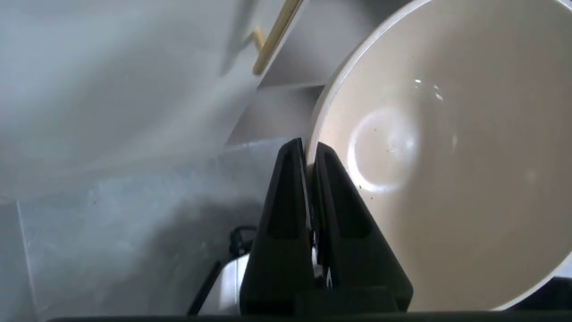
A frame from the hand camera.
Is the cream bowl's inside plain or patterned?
Plain
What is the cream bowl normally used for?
Holding or serving food
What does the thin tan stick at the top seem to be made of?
It seems to be made of wood.
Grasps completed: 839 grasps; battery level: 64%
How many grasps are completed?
839 grasps
Of the spot at (338, 114) and the spot at (371, 191), which sits deeper in the scene? Tell me briefly.
The spot at (371, 191), by depth.
